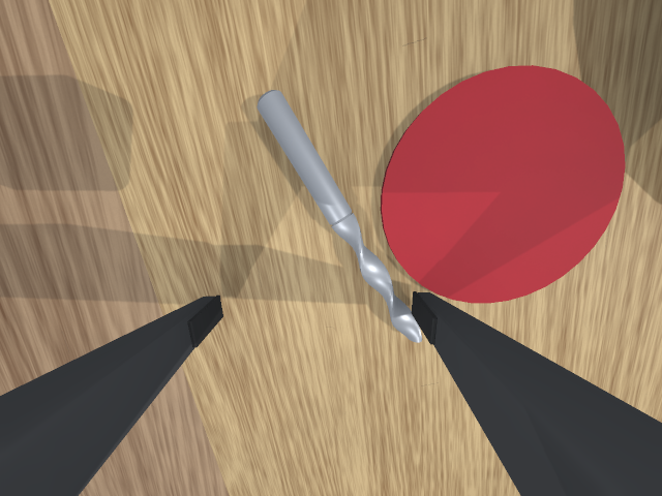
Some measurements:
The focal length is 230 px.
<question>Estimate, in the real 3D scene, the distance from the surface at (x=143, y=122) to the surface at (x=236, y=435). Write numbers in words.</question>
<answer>nineteen centimetres</answer>
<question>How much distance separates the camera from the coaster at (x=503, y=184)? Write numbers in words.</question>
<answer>ten centimetres</answer>
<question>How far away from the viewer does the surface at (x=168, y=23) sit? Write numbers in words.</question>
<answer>nine centimetres</answer>
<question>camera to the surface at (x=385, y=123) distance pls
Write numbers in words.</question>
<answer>ten centimetres</answer>
